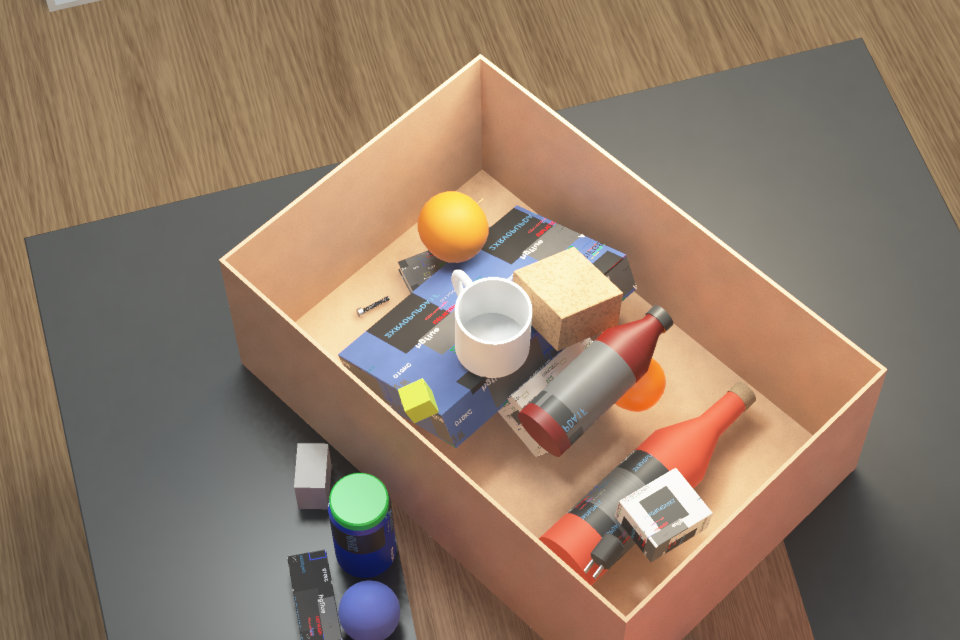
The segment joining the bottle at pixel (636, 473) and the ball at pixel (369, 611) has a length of 0.33 m.
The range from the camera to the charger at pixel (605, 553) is 2.13 m.
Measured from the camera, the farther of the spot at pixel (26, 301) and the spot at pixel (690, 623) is the spot at pixel (26, 301).
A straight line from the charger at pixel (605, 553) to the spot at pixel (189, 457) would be 0.50 m long.
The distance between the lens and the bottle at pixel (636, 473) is 2.19 m.
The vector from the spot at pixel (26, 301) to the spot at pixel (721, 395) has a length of 1.33 m.
